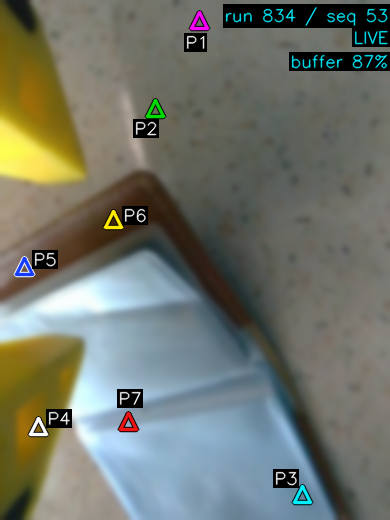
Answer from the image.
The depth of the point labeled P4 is 2.7 inches.
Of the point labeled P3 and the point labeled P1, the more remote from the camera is the point labeled P3.
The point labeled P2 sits 4.3 inches from the camera.
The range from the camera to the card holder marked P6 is 3.6 inches.
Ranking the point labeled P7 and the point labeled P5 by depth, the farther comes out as the point labeled P7.
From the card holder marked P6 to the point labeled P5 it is 1.5 inches.
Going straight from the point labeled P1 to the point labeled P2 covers 1.1 inches.
